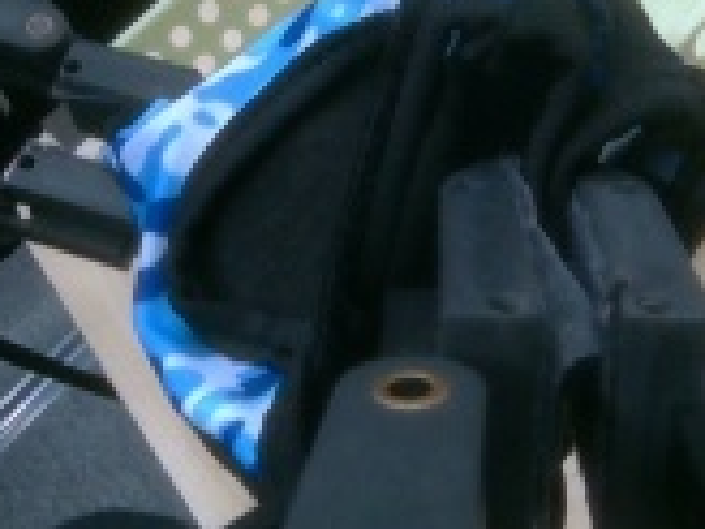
Input: how far is pixel (569,363) from the glove at pixel (401,118) in real life
Tell me briefly.
Output: The estimated distance from pixel (569,363) to the glove at pixel (401,118) is 1.3 in.
Input: Quick one: the glove at pixel (401,118) nearer the lens than pixel (659,475)? (Y/N)
Output: N
Input: Out of pixel (19,79) and pixel (625,329), which is closer in? Tell me briefly.
Output: Between pixel (19,79) and pixel (625,329), the lens is nearest to pixel (625,329).
Input: need distance pixel (19,79) to pixel (625,329)
Tell me briefly.
Output: The 3D distance between pixel (19,79) and pixel (625,329) comes to 6.1 in.
Input: Compute the depth of pixel (290,376) in camera coordinates. Tell me briefly.
Output: Along the camera's viewing axis, pixel (290,376) is 4.0 in out.
Input: What's the depth of pixel (88,178) in this frame? Tell me briefly.
Output: Along the camera's viewing axis, pixel (88,178) is 6.9 in out.
Input: 2 in: is pixel (397,234) farther than that from the camera? (Y/N)
Output: Y
Input: So how far away from us is pixel (569,363) in this picture? Tell me briefly.
Output: From the viewpoint of this photo, pixel (569,363) is 3.1 in away.
